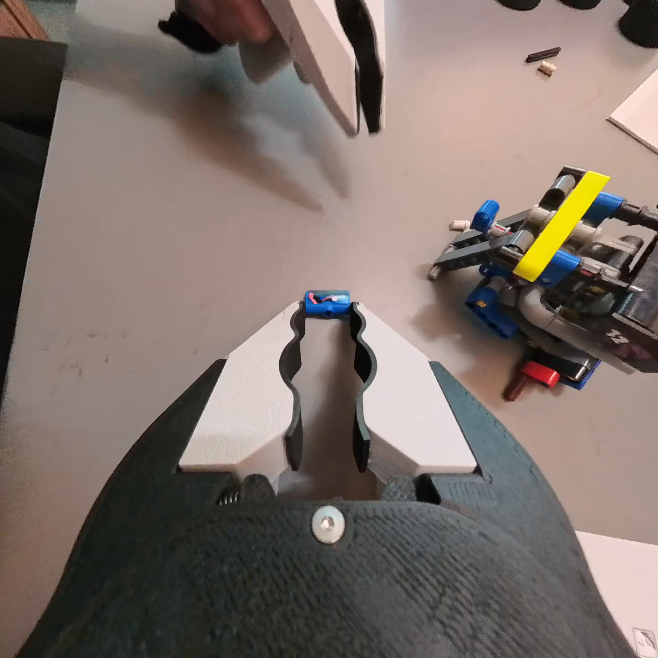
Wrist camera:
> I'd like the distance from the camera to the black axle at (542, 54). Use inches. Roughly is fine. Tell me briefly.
Roughly 9 inches.
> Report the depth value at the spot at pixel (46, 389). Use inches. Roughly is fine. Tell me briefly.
It's roughly 5 inches from the lens.
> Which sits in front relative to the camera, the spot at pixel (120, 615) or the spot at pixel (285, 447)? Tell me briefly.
Looks like the spot at pixel (120, 615).
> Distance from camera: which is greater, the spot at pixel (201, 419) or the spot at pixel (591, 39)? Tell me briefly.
I'd go with the spot at pixel (591, 39).
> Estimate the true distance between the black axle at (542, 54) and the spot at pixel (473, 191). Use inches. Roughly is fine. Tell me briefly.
Roughly 6 inches.
